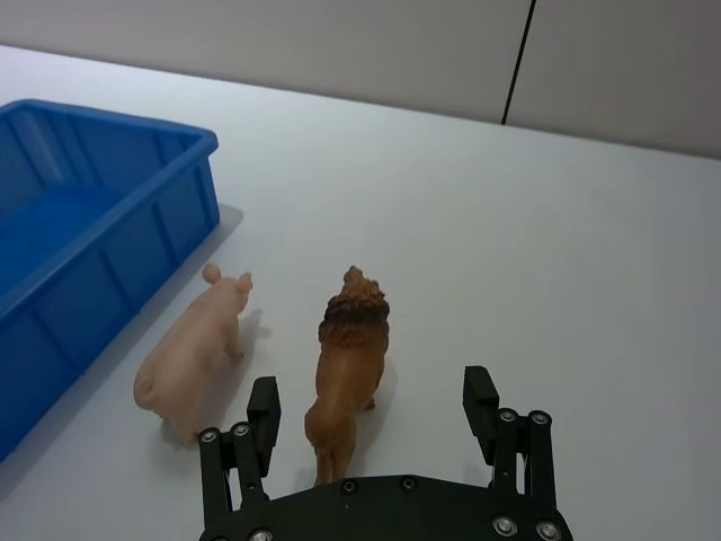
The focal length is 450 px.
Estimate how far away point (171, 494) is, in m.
0.204
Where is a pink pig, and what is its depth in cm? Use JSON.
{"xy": [192, 355], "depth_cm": 20.9}
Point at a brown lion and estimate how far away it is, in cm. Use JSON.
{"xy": [350, 351], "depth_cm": 19.7}
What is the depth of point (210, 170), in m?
0.319
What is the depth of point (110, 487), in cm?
20.5
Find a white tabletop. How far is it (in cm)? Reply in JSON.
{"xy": [586, 225], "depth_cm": 35.0}
